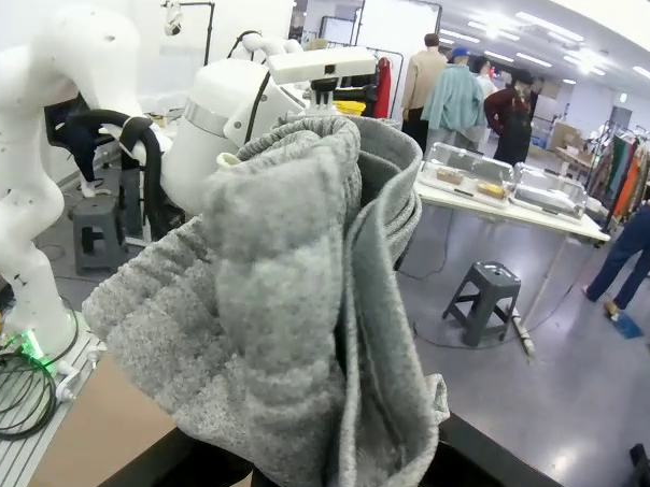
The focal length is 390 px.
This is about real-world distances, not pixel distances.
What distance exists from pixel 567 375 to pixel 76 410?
8.008ft

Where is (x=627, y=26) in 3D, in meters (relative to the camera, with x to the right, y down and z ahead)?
(3.248, -2.382, 2.768)

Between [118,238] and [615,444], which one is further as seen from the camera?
[118,238]

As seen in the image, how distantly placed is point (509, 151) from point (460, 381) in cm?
268.2

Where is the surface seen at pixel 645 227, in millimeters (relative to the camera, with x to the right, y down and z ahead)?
(2381, -137, 2192)

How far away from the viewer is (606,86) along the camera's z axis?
5334mm

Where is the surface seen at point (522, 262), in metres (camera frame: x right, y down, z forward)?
(1.787, 0.169, 3.211)

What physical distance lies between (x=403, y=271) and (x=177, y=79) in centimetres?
207.6

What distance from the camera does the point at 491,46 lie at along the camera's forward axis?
19.597 feet

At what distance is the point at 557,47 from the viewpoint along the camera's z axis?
507.6 centimetres

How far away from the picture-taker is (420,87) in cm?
383.8

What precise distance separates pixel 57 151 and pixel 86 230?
5.186 ft

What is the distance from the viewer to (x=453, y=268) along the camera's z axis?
2939 mm

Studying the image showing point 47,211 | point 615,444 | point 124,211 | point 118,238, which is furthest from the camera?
point 124,211

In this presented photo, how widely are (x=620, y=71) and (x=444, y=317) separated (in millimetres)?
6067

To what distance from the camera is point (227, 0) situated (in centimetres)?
336.6

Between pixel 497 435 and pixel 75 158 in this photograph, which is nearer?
pixel 497 435

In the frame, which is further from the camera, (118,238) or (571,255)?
(571,255)

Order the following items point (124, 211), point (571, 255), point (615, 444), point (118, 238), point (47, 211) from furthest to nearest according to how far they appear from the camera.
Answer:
point (571, 255)
point (124, 211)
point (118, 238)
point (615, 444)
point (47, 211)

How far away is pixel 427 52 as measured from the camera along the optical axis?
3766 millimetres

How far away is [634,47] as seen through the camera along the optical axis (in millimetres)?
3146

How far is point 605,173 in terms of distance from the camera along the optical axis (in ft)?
12.974

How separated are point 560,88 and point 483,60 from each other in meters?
3.394
